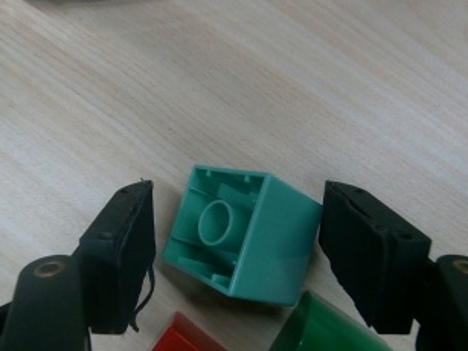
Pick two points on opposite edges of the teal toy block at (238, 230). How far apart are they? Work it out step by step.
Actual span ≈ 3.7 cm
Edge pixels: (179, 211), (309, 254)
Apparent span = √((309 − 179)² + (254 − 211)²) = 137 px
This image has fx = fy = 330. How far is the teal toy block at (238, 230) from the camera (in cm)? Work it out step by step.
Distance from the camera = focal length × actual span ÷ apparent span = 330 × 3.7 ÷ 137 = 8.9 cm
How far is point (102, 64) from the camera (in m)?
0.12
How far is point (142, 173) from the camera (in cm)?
11.6
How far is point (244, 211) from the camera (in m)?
0.08
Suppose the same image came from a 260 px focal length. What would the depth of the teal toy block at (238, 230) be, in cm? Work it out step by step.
Distance from the camera = focal length × actual span ÷ apparent span = 260 × 3.7 ÷ 137 = 7.0 cm
